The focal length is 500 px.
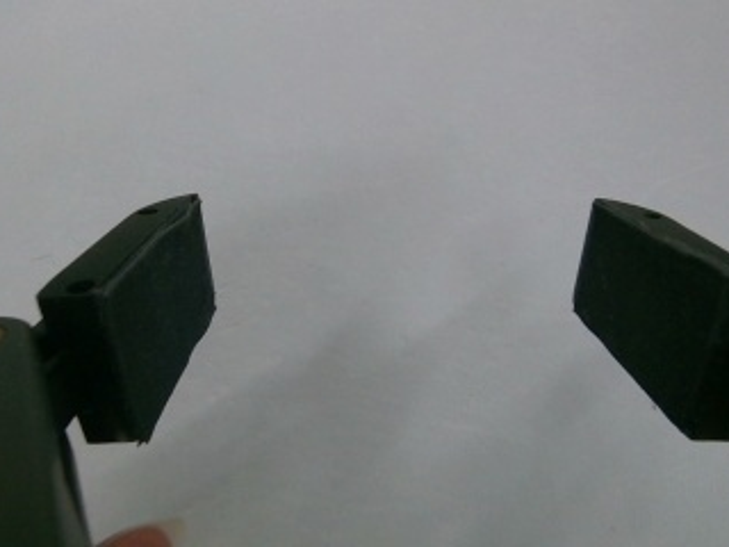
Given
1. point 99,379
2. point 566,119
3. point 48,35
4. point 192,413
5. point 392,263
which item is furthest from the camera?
point 48,35

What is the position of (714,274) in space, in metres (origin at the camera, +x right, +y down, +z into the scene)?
(0.052, 0.000, 0.072)

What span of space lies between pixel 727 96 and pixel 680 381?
16.7 centimetres

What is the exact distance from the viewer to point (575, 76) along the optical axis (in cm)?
19.5

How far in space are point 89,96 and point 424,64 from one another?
0.423 ft

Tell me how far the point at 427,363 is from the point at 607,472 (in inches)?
2.02

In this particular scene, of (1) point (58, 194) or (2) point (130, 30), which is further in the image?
(2) point (130, 30)

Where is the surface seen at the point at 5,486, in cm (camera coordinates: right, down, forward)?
(-3.5, 2.1, 4.8)

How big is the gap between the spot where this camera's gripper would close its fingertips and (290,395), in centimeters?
4.9

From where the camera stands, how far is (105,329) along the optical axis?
69mm

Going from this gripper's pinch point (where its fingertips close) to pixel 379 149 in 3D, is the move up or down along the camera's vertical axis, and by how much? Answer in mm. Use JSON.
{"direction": "up", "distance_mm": 39}

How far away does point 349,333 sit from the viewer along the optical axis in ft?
0.455

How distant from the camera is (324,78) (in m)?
0.192

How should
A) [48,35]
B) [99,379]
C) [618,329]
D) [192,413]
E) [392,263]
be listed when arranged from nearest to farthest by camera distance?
[99,379] < [618,329] < [192,413] < [392,263] < [48,35]

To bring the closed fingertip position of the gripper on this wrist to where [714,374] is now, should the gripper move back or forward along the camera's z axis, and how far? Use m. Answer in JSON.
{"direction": "back", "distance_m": 0.034}

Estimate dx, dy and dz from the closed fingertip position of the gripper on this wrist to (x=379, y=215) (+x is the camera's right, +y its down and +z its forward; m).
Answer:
(0.000, -0.014, 0.052)

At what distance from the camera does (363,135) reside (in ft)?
0.581

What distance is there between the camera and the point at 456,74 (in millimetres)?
195

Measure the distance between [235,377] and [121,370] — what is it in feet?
0.200

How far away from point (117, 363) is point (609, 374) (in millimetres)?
121

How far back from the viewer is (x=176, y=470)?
119mm

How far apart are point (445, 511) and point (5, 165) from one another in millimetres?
177

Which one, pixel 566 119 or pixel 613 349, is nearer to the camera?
pixel 613 349

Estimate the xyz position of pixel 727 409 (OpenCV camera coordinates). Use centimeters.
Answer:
(5.6, 2.1, 7.6)

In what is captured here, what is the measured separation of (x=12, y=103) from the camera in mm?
183

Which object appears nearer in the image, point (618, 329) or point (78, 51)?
point (618, 329)

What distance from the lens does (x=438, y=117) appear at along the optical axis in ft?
0.599
